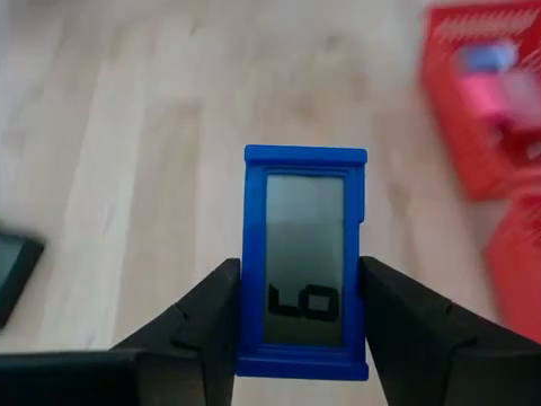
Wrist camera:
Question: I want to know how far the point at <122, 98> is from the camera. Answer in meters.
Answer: About 0.305 meters

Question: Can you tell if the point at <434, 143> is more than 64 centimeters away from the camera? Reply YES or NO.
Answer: NO

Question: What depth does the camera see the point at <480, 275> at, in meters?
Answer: About 0.238 meters

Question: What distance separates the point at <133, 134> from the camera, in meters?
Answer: About 0.288 meters

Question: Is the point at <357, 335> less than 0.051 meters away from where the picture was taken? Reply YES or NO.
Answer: NO

